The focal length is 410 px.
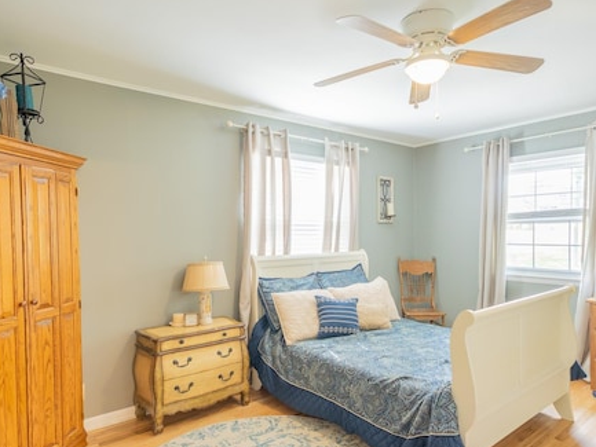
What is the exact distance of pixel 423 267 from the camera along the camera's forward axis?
15.5 feet

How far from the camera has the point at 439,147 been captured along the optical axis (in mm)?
4905

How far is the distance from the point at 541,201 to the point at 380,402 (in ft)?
9.67

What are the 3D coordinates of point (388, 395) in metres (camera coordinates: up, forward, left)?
(-0.99, 2.26, -0.52)

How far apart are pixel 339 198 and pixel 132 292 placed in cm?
218

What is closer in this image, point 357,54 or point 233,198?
point 357,54

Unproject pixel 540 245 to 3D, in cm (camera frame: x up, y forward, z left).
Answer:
(-23, 405, -250)

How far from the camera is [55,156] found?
249 centimetres

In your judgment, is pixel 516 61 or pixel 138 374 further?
pixel 138 374

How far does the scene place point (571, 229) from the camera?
384 cm

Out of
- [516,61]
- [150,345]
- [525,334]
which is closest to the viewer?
[516,61]

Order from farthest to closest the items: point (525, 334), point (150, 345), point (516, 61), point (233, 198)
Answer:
1. point (233, 198)
2. point (150, 345)
3. point (525, 334)
4. point (516, 61)

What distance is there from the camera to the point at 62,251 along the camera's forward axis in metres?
2.56

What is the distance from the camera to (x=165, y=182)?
332 centimetres

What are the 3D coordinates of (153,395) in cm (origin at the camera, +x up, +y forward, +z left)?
(-118, 280, 98)

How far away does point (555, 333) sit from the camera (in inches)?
106

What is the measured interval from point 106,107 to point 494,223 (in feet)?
12.2

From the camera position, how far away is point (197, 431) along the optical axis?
2829 mm

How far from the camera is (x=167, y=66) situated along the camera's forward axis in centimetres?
283

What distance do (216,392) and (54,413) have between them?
103cm

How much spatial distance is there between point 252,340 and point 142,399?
922 mm

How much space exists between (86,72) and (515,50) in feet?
9.25

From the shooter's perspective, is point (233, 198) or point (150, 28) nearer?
point (150, 28)
